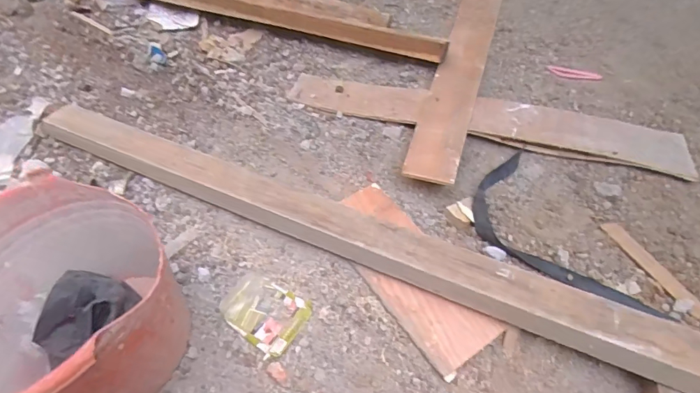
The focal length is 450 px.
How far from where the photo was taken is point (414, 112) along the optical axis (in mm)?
819

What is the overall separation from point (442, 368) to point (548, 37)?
76.0 centimetres

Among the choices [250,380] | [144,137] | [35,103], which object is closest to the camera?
[250,380]

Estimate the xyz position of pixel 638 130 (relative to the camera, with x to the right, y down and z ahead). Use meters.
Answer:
(0.493, -0.114, 0.778)

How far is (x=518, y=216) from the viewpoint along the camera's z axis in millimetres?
704

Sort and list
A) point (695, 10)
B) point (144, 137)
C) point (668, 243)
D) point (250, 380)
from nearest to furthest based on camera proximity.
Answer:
1. point (250, 380)
2. point (668, 243)
3. point (144, 137)
4. point (695, 10)

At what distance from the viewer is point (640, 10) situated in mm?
1000

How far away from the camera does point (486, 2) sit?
1.066 metres

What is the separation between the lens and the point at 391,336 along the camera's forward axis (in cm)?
59.4

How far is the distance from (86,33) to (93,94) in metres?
0.230

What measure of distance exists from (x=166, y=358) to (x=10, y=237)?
237 millimetres

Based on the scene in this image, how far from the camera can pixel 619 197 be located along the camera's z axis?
0.704 m

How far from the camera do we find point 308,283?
2.106ft

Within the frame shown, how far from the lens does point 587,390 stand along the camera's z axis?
1.808ft

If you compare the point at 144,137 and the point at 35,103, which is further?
the point at 35,103

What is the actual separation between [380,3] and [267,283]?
0.769 m

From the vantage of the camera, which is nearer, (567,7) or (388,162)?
(388,162)

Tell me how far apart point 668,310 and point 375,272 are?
38.6 centimetres

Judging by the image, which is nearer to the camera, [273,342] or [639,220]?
[273,342]

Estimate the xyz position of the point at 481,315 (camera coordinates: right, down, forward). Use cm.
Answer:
(17.2, 15.5, 59.3)

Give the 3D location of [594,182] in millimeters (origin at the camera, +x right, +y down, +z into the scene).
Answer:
(395, -23, 736)

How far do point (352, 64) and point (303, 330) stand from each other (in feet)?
1.857

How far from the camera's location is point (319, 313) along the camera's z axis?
2.023ft
